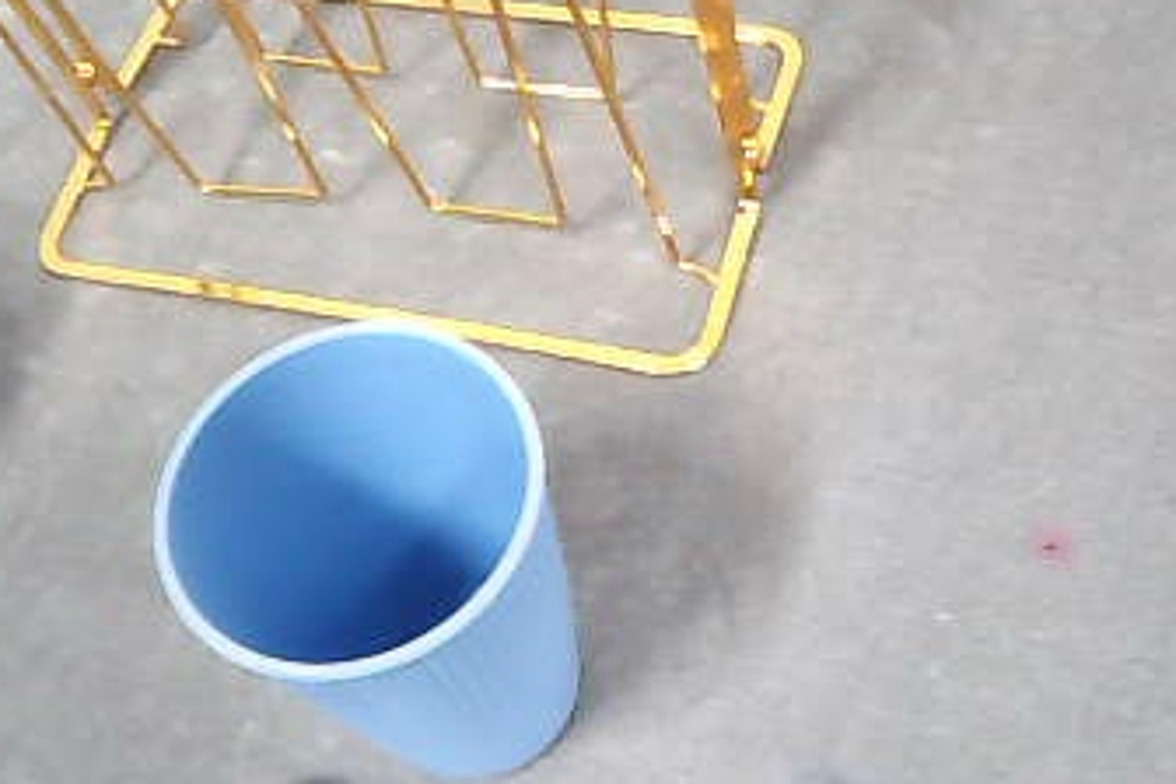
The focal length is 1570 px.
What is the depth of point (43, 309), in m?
0.50
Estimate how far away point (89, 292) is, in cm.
50.4
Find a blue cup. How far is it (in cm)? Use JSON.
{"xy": [351, 512], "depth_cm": 39.0}
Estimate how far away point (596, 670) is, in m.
0.41
